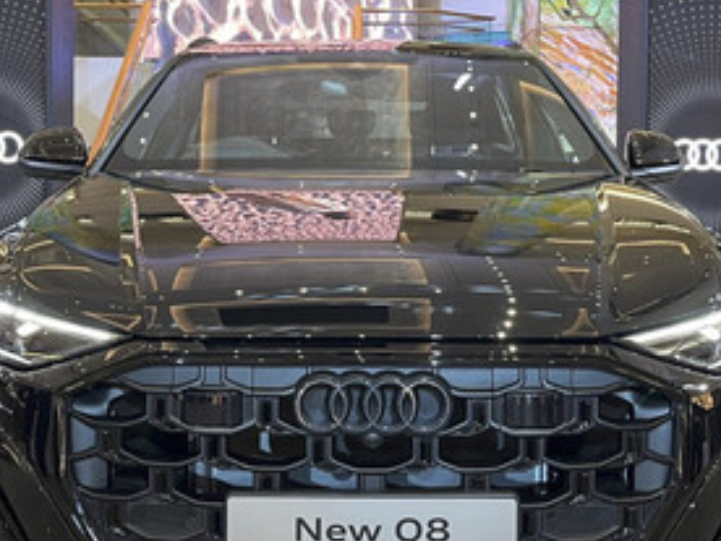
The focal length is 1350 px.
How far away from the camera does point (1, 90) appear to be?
7.16 m

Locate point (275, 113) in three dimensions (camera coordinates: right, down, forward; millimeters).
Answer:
(-206, -381, 3263)

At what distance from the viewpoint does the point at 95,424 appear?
2.05m

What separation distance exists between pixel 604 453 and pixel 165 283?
73 cm

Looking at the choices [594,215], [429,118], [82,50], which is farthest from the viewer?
[82,50]

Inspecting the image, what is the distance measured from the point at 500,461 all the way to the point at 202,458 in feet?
1.46

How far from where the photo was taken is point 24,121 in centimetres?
720

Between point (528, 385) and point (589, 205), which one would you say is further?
point (589, 205)

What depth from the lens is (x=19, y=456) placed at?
208 centimetres

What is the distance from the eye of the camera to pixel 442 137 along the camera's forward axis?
3165 mm

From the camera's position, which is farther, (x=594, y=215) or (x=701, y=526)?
(x=594, y=215)

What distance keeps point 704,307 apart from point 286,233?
0.72 meters

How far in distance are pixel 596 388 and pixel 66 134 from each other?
1630 millimetres

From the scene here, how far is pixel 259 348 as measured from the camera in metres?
2.04

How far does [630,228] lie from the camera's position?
250cm

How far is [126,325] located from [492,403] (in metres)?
0.57

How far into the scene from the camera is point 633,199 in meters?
2.78

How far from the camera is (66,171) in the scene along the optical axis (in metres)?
3.11

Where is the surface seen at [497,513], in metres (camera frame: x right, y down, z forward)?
(0.20, 0.36, 2.03)

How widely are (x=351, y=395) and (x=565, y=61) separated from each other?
39.4 ft

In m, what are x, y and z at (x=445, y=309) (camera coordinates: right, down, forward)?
(0.13, 0.06, 2.10)

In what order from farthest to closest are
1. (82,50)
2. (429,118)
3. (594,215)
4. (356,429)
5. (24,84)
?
(82,50)
(24,84)
(429,118)
(594,215)
(356,429)

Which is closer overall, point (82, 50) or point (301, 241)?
point (301, 241)
